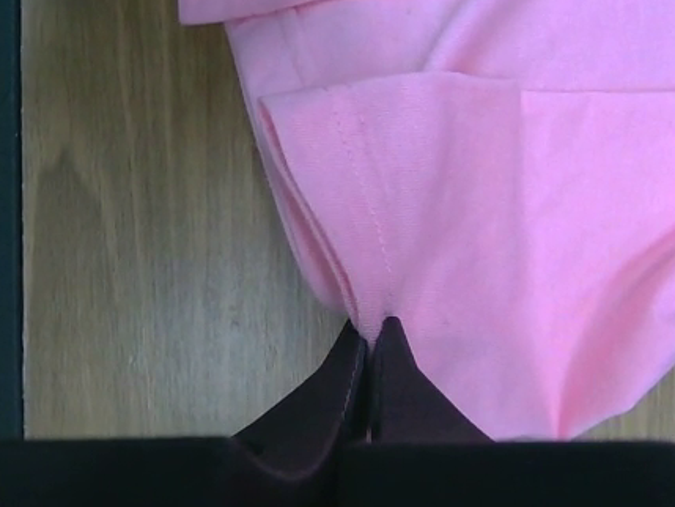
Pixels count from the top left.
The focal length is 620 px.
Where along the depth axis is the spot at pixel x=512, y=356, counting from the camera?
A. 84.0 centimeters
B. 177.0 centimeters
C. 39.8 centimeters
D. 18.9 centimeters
D.
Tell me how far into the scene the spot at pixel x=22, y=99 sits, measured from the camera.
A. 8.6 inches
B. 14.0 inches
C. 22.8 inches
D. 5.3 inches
A.
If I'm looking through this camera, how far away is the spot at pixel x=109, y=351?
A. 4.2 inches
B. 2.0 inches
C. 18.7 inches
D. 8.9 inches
D.
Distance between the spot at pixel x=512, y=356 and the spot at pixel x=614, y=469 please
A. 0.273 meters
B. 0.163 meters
B.
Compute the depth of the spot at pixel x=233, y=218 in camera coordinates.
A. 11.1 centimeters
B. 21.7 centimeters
B.
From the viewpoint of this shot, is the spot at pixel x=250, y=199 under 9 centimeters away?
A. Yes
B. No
B.
